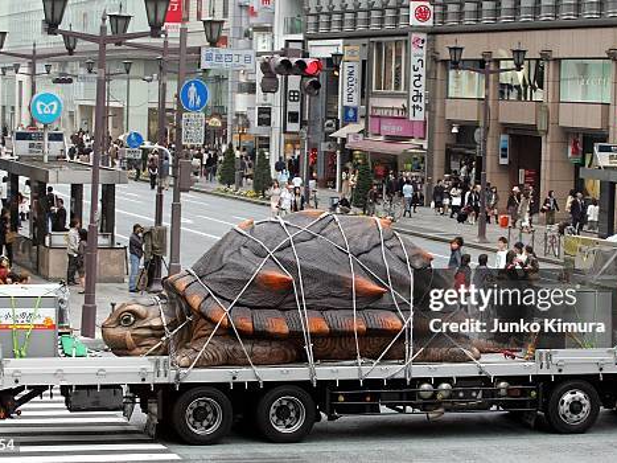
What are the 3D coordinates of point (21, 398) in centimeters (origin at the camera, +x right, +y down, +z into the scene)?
(-360, 210, 2115)

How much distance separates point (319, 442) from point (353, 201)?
47548 mm

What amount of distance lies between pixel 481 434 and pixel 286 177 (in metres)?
56.8

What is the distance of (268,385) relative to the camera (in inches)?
848

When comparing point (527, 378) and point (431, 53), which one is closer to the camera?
point (527, 378)

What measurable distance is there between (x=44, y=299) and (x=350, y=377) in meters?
4.02

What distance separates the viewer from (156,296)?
2270 cm

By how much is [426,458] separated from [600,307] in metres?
3.57

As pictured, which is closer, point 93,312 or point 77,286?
point 93,312

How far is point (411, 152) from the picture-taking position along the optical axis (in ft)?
257

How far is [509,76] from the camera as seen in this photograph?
7048 centimetres

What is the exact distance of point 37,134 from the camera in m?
46.6

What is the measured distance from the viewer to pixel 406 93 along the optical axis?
260 ft

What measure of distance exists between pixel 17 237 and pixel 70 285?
5.81 metres

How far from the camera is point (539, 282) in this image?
74.6 feet

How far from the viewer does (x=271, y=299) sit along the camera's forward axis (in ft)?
71.0

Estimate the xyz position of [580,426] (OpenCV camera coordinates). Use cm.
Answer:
(368, 264, 2265)

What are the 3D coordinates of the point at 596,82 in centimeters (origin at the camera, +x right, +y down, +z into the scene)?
(1101, -568, 6405)

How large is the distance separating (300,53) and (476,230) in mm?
19442

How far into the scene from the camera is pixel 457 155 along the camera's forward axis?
76196 millimetres

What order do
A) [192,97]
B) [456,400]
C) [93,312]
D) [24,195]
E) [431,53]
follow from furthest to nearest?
[431,53], [24,195], [192,97], [93,312], [456,400]

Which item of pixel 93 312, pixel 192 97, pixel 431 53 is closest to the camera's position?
pixel 93 312
